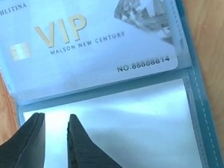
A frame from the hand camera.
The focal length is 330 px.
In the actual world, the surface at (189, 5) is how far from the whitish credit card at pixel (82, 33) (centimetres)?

About 5.2 cm.

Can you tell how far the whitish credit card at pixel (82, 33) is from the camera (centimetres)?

About 15.8 cm.

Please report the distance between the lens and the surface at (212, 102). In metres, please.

About 0.175 m.

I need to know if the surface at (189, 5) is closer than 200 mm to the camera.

Yes.

